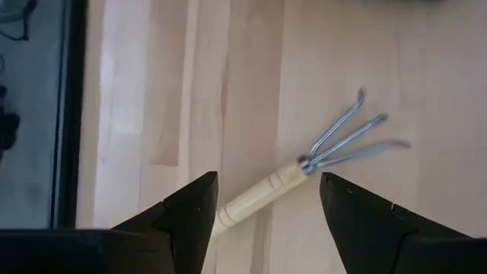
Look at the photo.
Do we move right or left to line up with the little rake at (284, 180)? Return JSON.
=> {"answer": "right"}
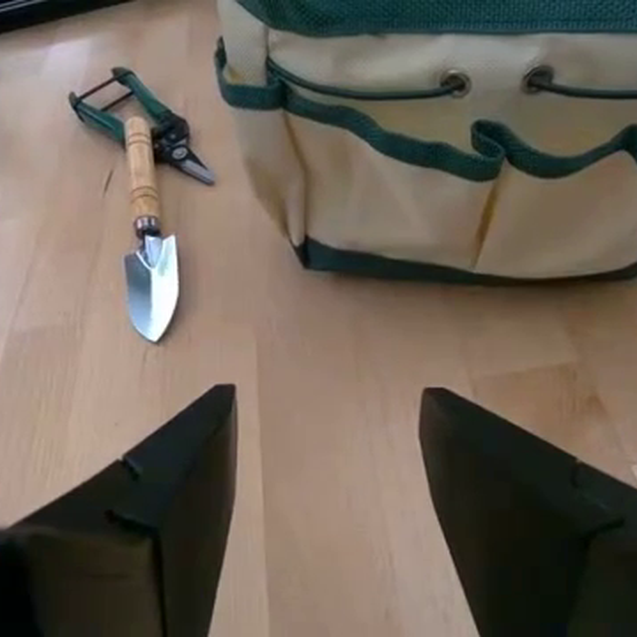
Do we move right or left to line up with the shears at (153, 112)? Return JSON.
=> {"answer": "left"}
